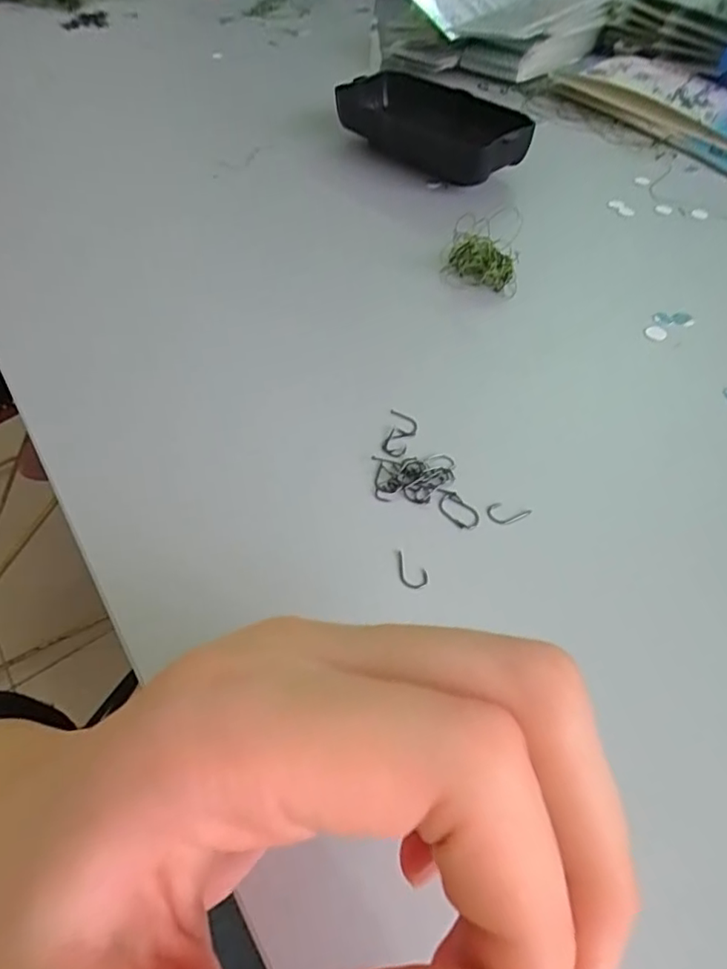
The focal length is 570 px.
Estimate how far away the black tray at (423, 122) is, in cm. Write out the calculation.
Edge pixels: (334, 88), (521, 162)
Physical size ≈ 10.8 cm
Size in the image = √((521 - 334)² + (162 - 88)²) = 201 px
Distance from the camera = focal length · physical size / size in the image = 570 · 10.8 / 201 = 30.6 cm
